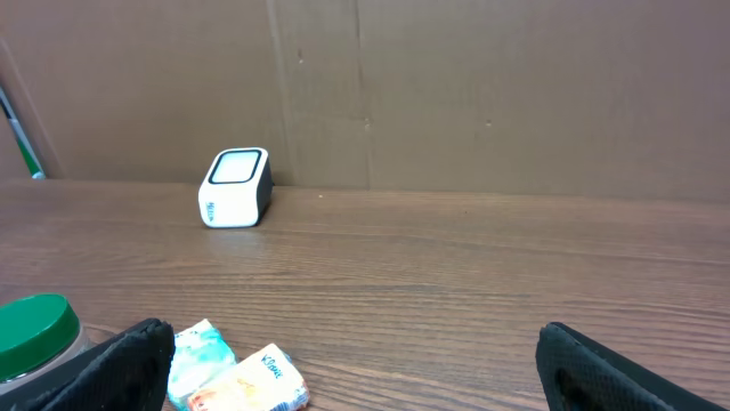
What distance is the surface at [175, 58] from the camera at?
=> ~26 in
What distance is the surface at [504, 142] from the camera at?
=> ~22 in
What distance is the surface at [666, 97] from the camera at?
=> ~19 in
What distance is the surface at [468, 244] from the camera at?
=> ~19 in
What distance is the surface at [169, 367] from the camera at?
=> ~4 in
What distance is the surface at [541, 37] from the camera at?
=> ~19 in
